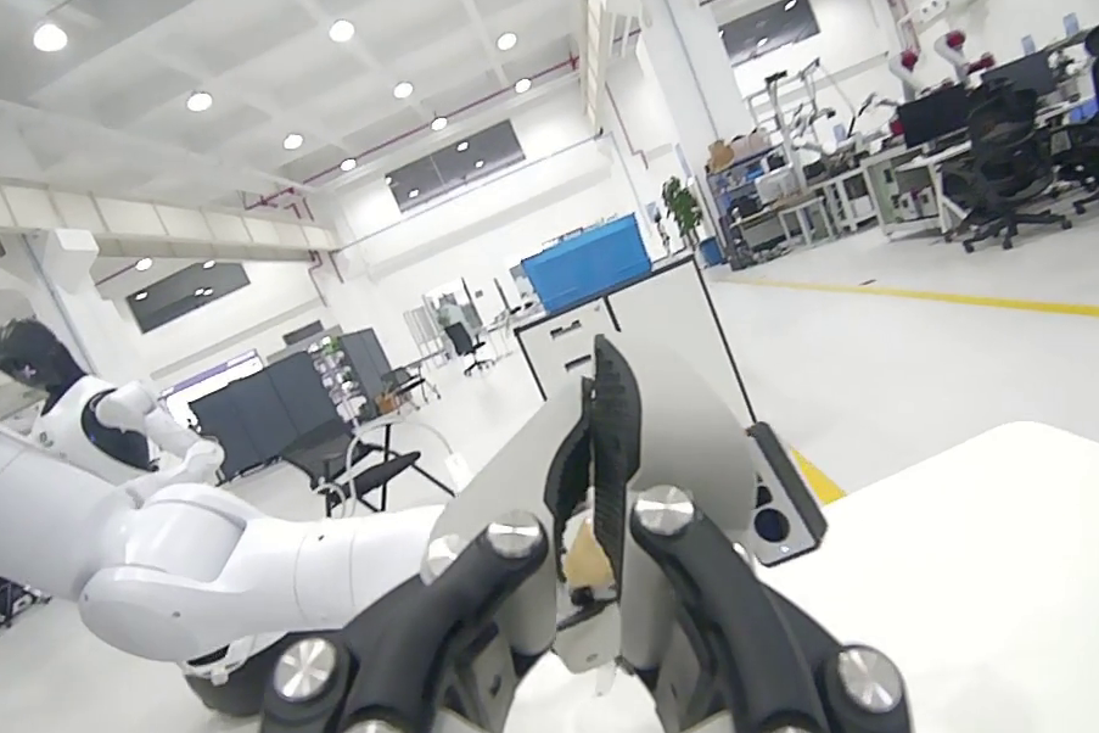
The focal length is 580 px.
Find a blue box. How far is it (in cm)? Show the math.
Pixel: (607, 256)
Endpoints: (534, 289), (642, 240)
Apparent span = √((642 - 534)² + (289 - 240)²) = 119 px
True span ≈ 40.5 cm
Depth = focal length · true span / apparent span = 580 · 40.5 / 119 = 197.4 cm
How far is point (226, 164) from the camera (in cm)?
595.6
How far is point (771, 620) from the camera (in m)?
0.072
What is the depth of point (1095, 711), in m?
0.294
